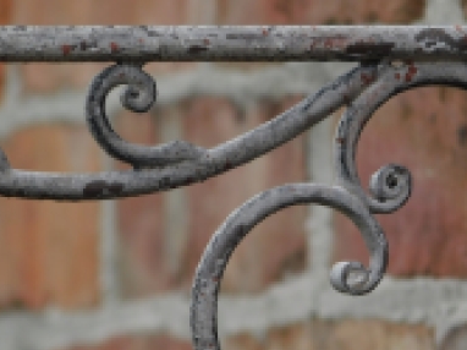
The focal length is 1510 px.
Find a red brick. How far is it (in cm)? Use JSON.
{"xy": [455, 185], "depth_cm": 55.9}
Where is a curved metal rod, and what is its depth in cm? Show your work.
Pixel: (133, 103)
Endpoints: (98, 75), (168, 164)
Size in pixels = √((168 - 98)² + (164 - 75)²) = 113 px
Physical size ≈ 3.1 cm
Depth = focal length × physical size / size in pixels = 1510 × 3.1 / 113 = 41.4 cm
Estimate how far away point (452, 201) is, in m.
0.56
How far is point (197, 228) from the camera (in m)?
0.73
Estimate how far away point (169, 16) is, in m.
0.75
